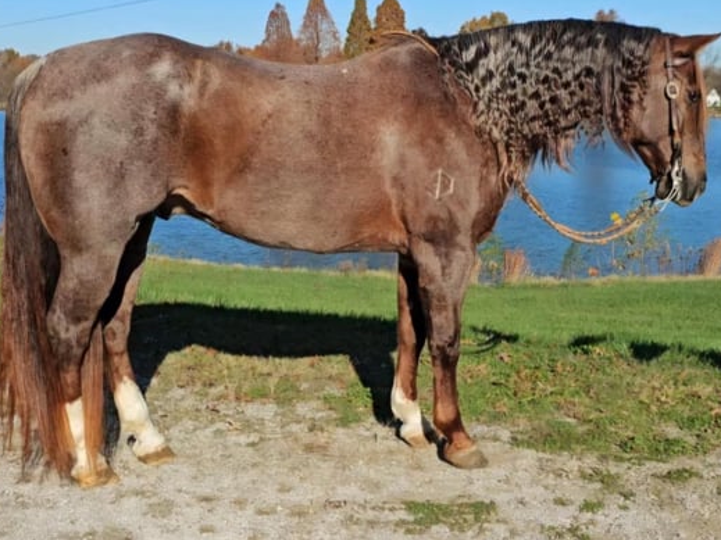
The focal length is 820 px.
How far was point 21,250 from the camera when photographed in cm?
388

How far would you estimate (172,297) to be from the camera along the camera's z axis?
857 cm

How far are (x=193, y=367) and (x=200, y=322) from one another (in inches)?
45.1

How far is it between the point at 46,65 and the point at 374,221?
170 centimetres

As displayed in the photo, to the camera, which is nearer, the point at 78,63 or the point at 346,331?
the point at 78,63

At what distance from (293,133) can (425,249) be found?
2.83 ft

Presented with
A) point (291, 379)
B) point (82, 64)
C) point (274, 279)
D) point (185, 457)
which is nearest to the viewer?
point (82, 64)

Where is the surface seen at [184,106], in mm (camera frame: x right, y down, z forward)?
(-815, -757, 3722)

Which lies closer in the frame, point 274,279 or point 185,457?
point 185,457

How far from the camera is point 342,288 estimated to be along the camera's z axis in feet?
40.5

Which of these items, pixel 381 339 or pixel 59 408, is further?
pixel 381 339

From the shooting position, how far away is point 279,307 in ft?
30.3

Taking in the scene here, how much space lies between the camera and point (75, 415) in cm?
394

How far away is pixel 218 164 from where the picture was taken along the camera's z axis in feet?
12.5

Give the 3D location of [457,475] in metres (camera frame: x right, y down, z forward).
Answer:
(0.49, 1.04, 4.17)

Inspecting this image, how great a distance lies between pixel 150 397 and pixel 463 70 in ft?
9.34

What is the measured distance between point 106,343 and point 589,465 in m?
2.63

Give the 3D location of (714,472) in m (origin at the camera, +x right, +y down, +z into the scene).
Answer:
(1.80, 1.03, 4.22)

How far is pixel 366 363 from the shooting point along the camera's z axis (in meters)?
5.94

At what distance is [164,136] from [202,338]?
296 centimetres

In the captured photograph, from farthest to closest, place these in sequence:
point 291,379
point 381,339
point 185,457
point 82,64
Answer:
1. point 381,339
2. point 291,379
3. point 185,457
4. point 82,64

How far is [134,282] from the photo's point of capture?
14.4ft

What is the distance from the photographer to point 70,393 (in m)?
3.91
